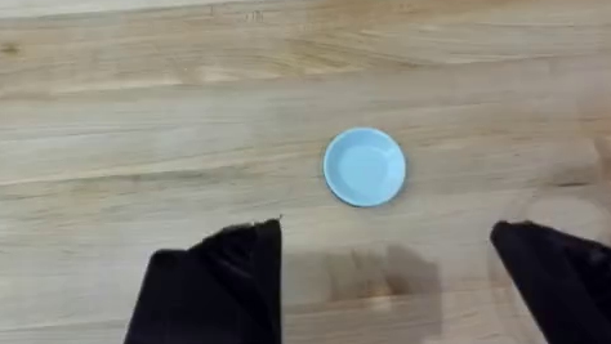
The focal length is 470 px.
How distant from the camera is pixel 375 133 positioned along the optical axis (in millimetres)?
470

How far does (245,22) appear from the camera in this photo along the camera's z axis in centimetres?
51.0

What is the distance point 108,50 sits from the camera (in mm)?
494

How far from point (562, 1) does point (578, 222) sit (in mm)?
243

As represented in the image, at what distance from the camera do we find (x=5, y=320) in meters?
0.415

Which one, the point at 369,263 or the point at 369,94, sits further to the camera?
the point at 369,94

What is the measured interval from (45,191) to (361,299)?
1.065ft

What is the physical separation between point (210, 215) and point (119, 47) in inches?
8.21

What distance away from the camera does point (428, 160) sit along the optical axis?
0.478 metres

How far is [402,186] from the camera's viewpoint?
1.540 ft

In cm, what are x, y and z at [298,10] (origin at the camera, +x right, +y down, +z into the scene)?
(-0.8, -17.3, 51.7)

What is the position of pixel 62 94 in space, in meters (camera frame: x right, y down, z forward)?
(-0.251, -0.080, 0.478)

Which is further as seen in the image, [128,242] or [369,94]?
[369,94]

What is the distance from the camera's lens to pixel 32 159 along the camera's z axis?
0.458 meters

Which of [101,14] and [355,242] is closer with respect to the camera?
[355,242]

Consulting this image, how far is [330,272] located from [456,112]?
210mm

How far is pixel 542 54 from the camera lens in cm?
51.6

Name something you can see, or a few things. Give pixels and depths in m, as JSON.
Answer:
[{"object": "light blue plate", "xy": [364, 165], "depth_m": 0.469}]
